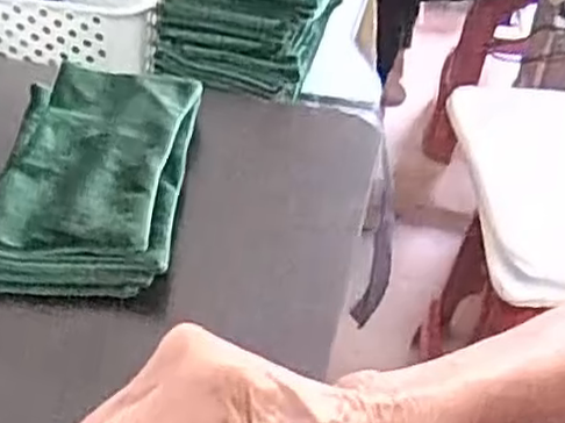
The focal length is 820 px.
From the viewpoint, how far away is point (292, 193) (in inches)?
23.80

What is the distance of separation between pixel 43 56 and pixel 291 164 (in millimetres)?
251

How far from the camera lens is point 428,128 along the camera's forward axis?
179.6cm

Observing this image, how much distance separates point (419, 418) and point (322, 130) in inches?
11.63

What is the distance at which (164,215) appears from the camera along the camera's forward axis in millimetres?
443

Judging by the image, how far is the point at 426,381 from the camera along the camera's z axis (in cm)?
30.6

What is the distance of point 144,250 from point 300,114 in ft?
0.585

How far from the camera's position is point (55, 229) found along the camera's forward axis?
427 mm

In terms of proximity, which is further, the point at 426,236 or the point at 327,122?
the point at 426,236

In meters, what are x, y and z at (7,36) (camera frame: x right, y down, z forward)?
(-0.229, -0.146, 0.676)

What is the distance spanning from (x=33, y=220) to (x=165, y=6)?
0.885 feet

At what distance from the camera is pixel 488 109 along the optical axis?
1.250 metres

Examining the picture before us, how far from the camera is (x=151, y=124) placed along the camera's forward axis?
49.1 centimetres

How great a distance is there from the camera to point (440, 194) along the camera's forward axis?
5.624 feet

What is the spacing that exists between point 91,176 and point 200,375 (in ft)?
0.764

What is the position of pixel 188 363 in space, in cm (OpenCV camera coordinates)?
(-2.9, 4.7, 25.2)

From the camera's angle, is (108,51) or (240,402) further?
(108,51)

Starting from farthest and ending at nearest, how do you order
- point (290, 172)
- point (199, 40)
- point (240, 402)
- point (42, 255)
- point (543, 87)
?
point (543, 87), point (199, 40), point (290, 172), point (42, 255), point (240, 402)

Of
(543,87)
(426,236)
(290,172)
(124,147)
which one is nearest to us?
(124,147)

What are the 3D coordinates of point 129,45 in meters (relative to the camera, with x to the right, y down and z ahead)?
(-0.124, -0.134, 0.667)

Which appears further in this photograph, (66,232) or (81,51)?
(81,51)

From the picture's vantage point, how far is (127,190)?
17.57 inches

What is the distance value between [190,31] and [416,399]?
1.405 ft
